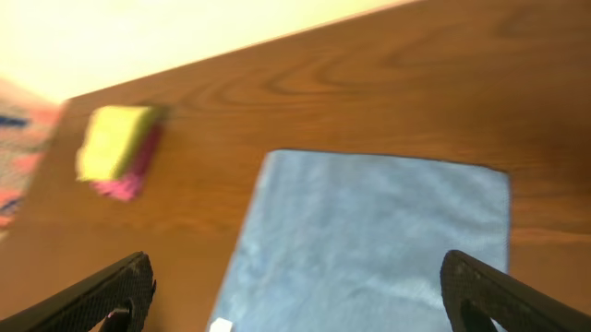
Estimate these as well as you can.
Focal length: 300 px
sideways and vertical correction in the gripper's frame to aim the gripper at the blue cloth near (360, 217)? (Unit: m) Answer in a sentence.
To center the blue cloth near (360, 217) on the tool axis, the gripper moves 0.078 meters to the right and 0.132 meters down.

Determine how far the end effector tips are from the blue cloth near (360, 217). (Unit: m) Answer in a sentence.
The straight-line distance between the gripper tips and the blue cloth near (360, 217) is 0.272 meters.

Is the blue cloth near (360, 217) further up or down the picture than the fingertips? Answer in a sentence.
In the picture, the blue cloth near (360, 217) appears further up.

